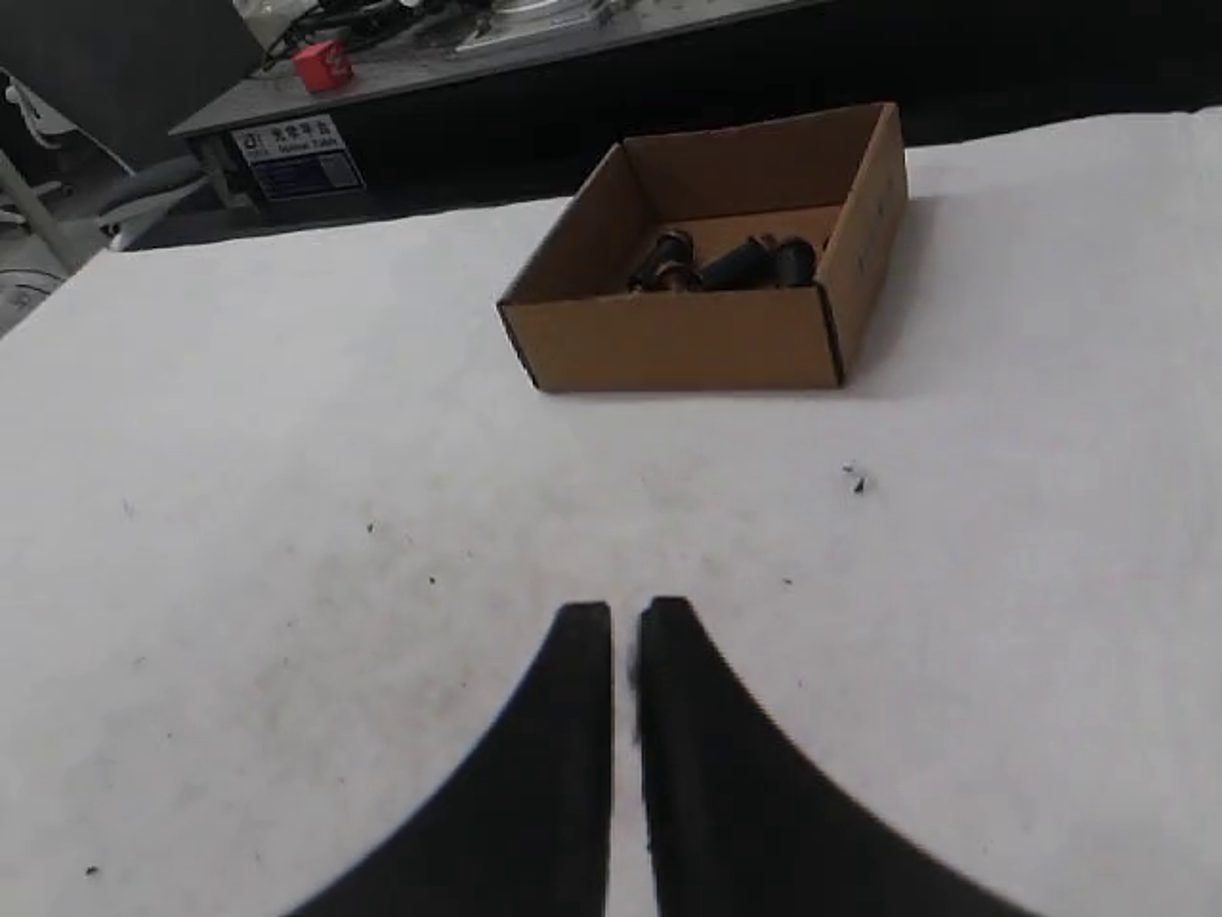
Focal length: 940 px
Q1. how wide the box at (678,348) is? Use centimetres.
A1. about 17.2cm

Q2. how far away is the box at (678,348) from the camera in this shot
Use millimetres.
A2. about 400mm

